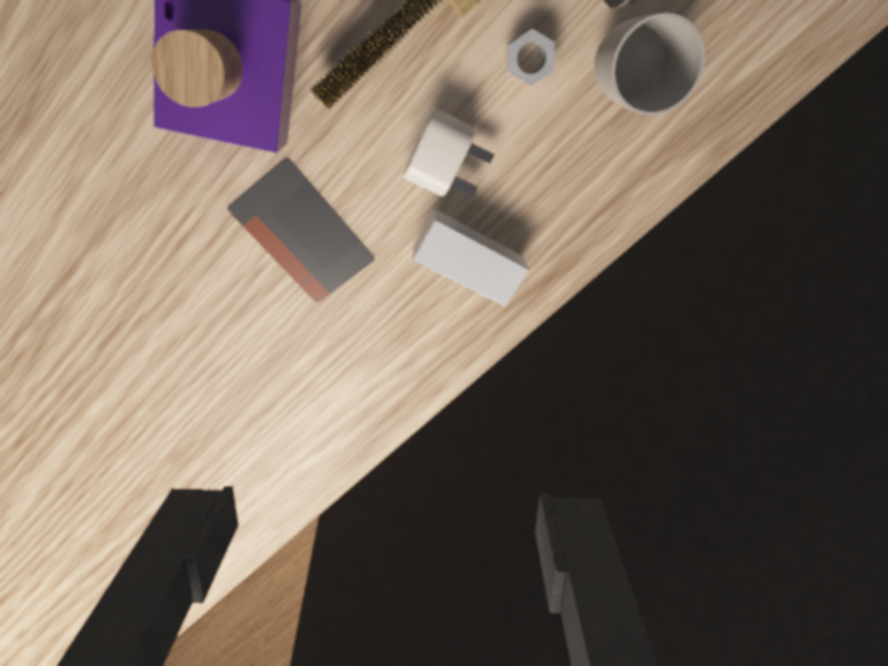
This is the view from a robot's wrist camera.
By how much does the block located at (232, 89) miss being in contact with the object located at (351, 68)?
approx. 0.012 metres
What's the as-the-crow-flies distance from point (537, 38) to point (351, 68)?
approx. 0.105 metres
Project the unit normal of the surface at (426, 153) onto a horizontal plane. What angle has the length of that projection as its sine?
approx. 1°
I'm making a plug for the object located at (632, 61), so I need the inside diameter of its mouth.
approx. 0.046 metres
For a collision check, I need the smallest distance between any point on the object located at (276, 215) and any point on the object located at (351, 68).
approx. 0.044 metres
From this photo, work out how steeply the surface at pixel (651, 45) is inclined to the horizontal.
approx. 0°
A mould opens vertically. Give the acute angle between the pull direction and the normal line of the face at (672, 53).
approx. 83°
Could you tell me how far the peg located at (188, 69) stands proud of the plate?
approx. 0.035 metres
